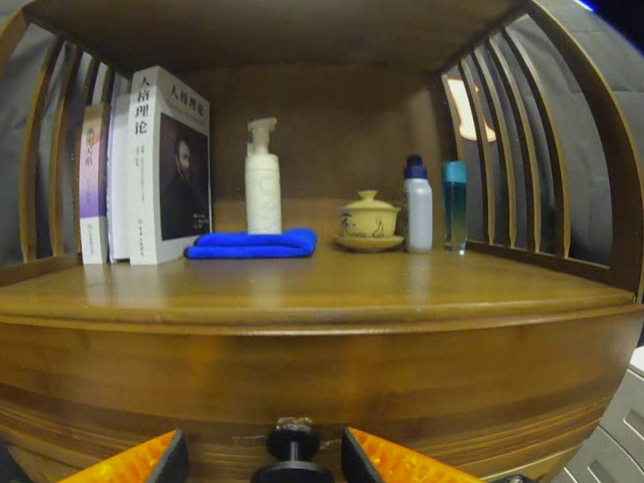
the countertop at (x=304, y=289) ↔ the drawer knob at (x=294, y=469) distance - 4.4 in
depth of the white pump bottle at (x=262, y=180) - 15.1 in
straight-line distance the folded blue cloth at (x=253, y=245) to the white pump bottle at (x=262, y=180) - 4.0 in
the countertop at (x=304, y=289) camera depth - 7.2 in
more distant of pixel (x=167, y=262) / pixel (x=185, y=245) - pixel (x=185, y=245)
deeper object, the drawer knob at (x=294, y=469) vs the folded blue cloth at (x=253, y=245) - the folded blue cloth
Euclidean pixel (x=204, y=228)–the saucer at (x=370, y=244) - 8.7 in
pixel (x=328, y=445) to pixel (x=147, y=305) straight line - 4.8 in
